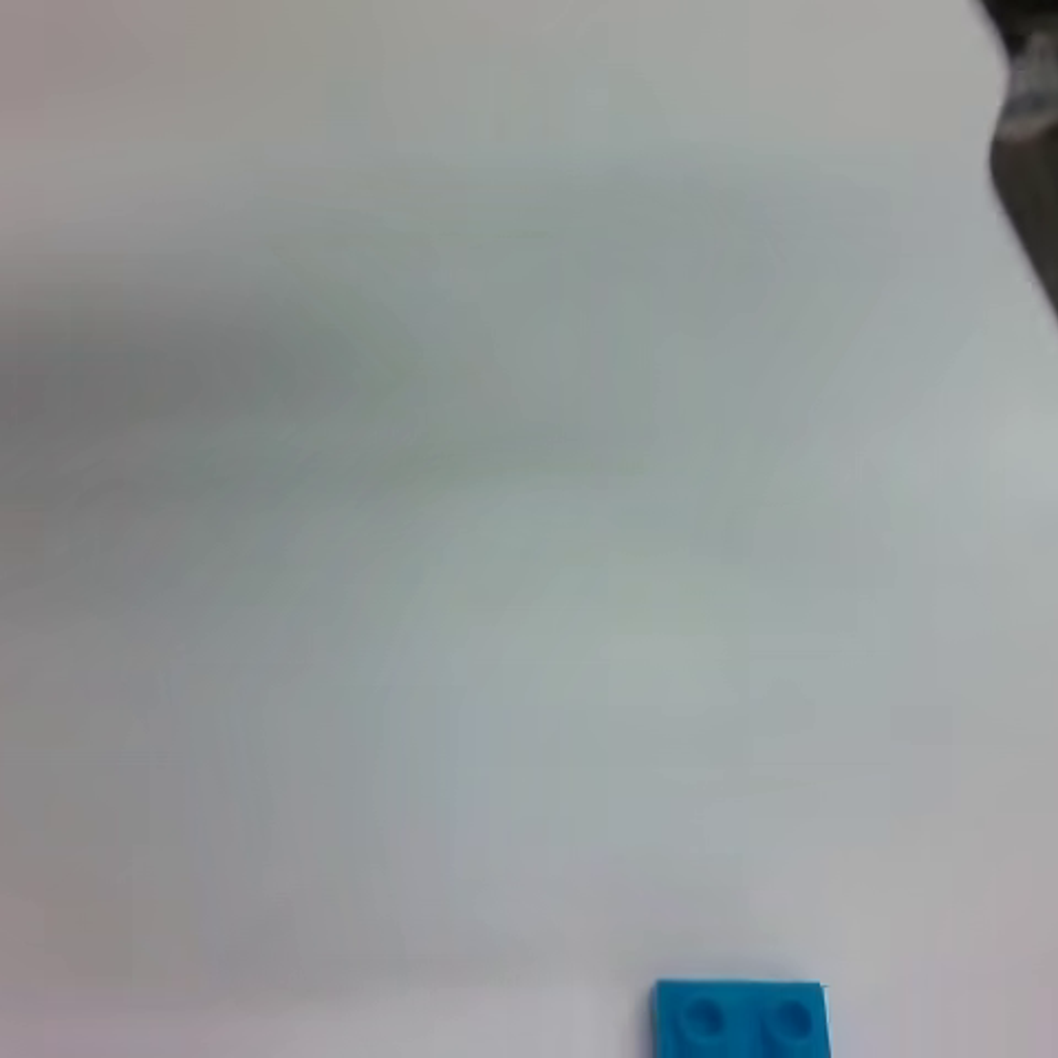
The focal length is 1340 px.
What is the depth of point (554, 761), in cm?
28.4
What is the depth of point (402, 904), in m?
0.27
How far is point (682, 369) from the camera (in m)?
0.34
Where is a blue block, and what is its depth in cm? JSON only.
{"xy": [704, 1019], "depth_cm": 25.2}
